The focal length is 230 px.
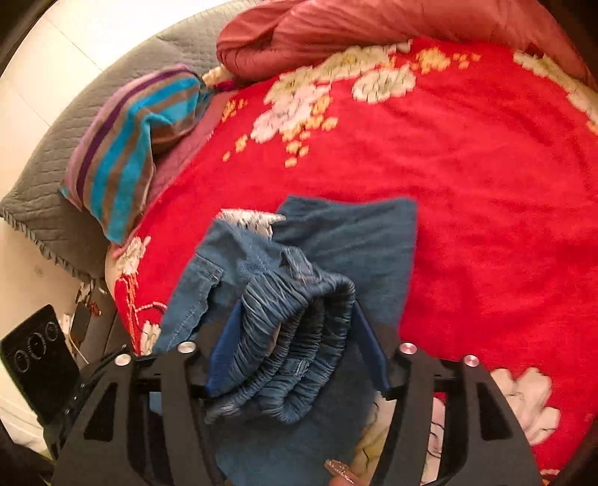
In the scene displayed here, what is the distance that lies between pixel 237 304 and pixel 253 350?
24 mm

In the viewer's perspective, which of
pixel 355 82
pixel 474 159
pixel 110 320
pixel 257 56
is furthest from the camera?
pixel 110 320

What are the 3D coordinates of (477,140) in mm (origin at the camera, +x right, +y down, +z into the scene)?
(172, -100, 151)

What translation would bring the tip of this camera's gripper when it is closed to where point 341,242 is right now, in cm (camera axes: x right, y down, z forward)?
(2.7, -3.9, 1.6)

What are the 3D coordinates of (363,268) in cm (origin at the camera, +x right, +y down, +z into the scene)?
(3.8, 1.4, 13.0)

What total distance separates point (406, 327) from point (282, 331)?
0.073 meters

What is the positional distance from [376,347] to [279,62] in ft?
2.389

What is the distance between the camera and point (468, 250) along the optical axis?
0.120 metres

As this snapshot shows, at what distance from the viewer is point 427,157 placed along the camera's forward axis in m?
0.174

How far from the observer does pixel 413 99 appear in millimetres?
220

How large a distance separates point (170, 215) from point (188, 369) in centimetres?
42.4

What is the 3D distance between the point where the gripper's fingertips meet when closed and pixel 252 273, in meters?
0.038

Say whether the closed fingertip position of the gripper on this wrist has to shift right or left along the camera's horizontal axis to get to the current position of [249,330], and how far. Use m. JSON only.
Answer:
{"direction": "left", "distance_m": 0.024}

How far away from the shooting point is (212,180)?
14.59 inches

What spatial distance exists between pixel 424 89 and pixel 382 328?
1.005ft

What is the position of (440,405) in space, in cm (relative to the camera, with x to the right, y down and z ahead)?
(7.6, 8.5, 8.1)

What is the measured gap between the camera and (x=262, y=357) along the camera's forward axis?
10.4 centimetres

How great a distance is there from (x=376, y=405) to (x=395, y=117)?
277mm

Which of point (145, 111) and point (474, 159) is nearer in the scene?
point (474, 159)

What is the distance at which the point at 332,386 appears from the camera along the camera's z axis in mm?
107

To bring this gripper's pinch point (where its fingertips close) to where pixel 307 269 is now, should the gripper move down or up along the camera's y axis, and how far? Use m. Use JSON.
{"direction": "up", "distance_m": 0.024}

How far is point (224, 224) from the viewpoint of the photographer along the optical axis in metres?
0.189

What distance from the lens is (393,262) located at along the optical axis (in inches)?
4.86

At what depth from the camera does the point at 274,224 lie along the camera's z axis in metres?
0.176

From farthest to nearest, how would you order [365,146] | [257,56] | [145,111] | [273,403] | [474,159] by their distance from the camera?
[257,56]
[145,111]
[365,146]
[474,159]
[273,403]

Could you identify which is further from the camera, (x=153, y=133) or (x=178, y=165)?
(x=178, y=165)
